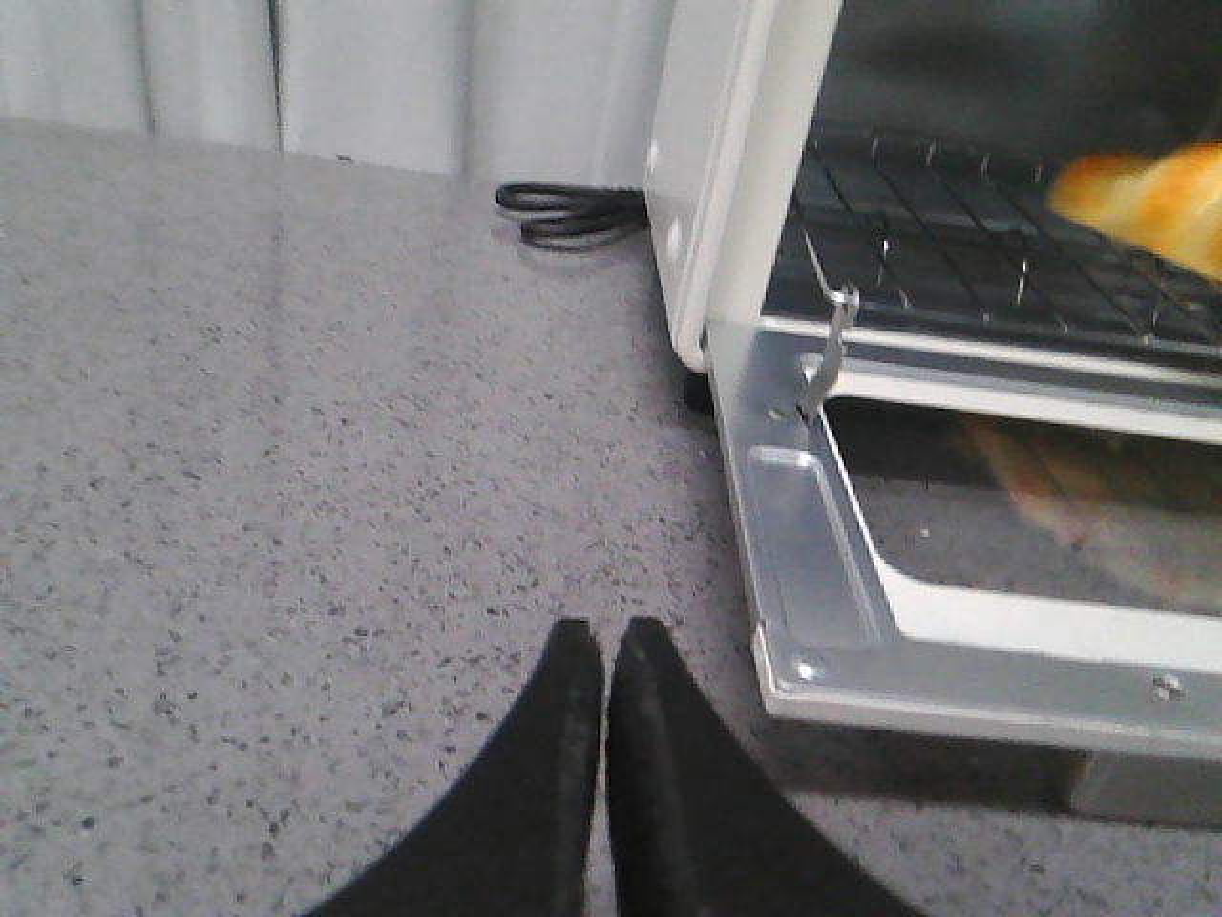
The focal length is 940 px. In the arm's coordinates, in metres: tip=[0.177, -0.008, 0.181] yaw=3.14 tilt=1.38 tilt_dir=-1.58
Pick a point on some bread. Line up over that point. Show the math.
Bread: at (1146, 193)
Spot straight below the gripper: below the picture
Error right in the picture ≈ 0.179 m
Error up in the picture ≈ 0.222 m
Picture right, in the arm's axes = (cos(yaw), sin(yaw)) = (cos(3.14), sin(3.14)) = (-1.000, 0.002)
Picture up, in the arm's axes = (-sin(yaw), cos(yaw)) = (-0.002, -1.000)
Move = error right * picture right + error up * picture up = 0.179 * (-1.000, 0.002) + 0.222 * (-0.002, -1.000) = (-0.179, -0.222) m
Goal = tip + move = (0.177, -0.008) + (-0.179, -0.222) = (-0.002, -0.230) m
Length of the move = sqrt((-0.179)^2 + (-0.222)^2) = 0.285 m
Lined up to begin with (within 0.02 m)? 0.285 >= 0.02, so no
